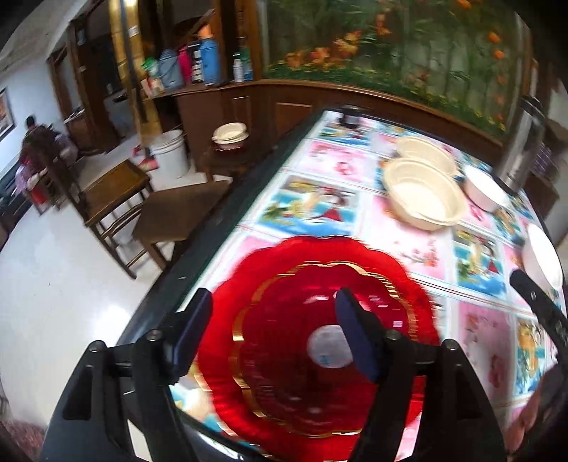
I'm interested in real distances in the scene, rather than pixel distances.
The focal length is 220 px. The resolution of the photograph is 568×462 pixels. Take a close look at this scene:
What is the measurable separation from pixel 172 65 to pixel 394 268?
70.41 inches

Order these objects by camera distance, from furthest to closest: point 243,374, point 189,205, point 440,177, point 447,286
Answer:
point 189,205, point 440,177, point 447,286, point 243,374

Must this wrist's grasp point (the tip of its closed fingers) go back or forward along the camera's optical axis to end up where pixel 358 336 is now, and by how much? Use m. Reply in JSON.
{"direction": "back", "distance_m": 0.050}

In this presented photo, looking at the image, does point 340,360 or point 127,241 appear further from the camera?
point 127,241

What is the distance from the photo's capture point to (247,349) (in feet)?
0.55

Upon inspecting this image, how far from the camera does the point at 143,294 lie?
1.01 metres

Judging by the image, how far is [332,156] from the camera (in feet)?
1.33

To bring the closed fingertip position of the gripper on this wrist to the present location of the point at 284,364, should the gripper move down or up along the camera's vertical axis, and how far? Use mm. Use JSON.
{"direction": "down", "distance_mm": 79}

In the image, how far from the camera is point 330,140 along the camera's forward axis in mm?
458

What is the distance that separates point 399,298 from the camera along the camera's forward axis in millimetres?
176

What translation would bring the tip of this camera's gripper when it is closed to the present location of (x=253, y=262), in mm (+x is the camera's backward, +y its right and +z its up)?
(-67, -17, 8)

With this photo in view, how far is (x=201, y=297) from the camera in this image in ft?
0.33

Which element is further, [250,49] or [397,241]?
[250,49]

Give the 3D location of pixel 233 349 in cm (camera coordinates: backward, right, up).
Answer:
(-16.4, -3.3, -9.7)

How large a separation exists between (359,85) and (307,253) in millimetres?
1291

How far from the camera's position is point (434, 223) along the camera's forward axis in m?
0.23

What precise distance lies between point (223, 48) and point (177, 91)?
470mm

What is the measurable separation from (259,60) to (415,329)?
1.52 meters

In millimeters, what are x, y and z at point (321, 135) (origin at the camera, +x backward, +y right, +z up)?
(-478, 117, 233)

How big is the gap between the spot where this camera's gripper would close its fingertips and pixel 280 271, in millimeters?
71

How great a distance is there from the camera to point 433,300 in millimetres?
197

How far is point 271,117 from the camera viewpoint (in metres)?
1.35

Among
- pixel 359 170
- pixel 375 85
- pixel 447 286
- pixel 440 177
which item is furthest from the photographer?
pixel 375 85

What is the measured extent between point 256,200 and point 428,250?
261 millimetres

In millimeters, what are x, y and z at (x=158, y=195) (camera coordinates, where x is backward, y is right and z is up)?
(-819, -477, 157)

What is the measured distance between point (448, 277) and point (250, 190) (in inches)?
12.59

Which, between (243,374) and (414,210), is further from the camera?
(414,210)
